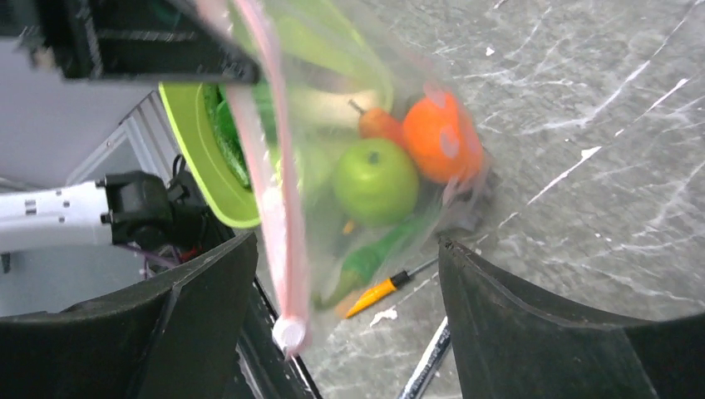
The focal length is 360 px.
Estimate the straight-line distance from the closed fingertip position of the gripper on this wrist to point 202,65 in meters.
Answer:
0.138

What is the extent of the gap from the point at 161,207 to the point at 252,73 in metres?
0.305

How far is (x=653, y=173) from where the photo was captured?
37.3 centimetres

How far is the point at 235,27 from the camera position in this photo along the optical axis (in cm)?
20.7

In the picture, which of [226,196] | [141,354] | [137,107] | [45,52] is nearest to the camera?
[141,354]

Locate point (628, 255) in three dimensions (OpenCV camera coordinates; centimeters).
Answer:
(27.4, 5.9, 36.4)

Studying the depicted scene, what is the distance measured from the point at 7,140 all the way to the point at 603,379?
2.731ft

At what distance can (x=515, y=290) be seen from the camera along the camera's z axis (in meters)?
0.089

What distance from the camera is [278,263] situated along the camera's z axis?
0.193 m

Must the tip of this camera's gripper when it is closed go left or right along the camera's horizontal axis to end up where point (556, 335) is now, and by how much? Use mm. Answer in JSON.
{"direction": "right", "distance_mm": 38}

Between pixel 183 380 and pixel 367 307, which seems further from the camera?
pixel 367 307

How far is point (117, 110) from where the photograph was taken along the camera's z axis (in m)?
0.664

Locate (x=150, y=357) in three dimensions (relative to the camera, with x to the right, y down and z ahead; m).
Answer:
(-0.044, 0.033, 0.075)

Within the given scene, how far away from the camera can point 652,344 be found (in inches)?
1.71

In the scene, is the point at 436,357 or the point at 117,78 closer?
the point at 117,78

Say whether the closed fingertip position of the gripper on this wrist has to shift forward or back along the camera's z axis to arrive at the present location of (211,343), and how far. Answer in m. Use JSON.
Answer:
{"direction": "back", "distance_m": 0.044}

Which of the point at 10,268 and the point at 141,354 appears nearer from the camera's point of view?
the point at 141,354

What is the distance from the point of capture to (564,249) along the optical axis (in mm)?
384

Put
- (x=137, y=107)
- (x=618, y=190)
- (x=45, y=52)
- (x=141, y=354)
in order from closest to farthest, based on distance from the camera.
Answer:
(x=141, y=354), (x=45, y=52), (x=618, y=190), (x=137, y=107)

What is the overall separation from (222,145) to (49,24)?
369mm

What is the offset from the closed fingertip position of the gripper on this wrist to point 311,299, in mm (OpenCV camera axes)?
(-21, 38, 52)

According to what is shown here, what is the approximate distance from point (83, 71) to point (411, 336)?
1.251 ft

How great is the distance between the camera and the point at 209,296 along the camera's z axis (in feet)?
0.341

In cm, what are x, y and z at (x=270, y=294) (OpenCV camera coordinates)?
(-12.0, 13.2, 49.0)

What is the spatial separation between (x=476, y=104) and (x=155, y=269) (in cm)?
52.8

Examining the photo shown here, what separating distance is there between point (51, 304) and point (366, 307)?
22.89 inches

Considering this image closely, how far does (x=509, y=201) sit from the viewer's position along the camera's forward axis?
41.5 centimetres
